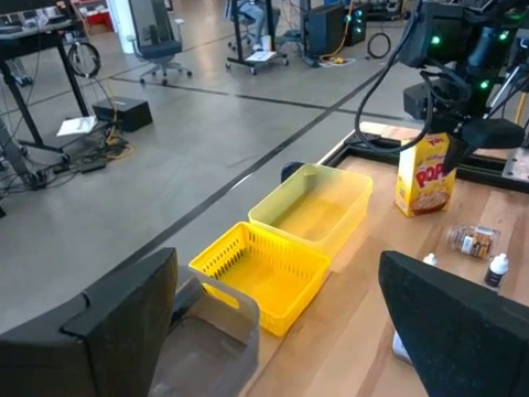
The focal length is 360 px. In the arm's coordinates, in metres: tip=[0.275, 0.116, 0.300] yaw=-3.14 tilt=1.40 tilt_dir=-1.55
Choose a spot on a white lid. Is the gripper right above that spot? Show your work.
White lid: at (499, 264)
Where the gripper would land: below the picture
Gap right in the picture: about 0.280 m
Gap up in the picture: about 0.254 m
Picture right, in the arm's axes = (cos(yaw), sin(yaw)) = (cos(-3.14), sin(-3.14)) = (-1.000, -0.002)
Picture up, in the arm's axes = (-sin(yaw), cos(yaw)) = (0.002, -1.000)
Move = gap right * picture right + gap up * picture up = 0.280 * (-1.000, -0.002) + 0.254 * (0.002, -1.000) = (-0.279, -0.255) m
Goal = tip + move = (0.275, 0.116) + (-0.279, -0.255) = (-0.004, -0.139) m
Distance to move = sqrt((-0.279)^2 + (-0.255)^2) = 0.378 m
Lined up (within 0.02 m)? 0.378 >= 0.02, so no
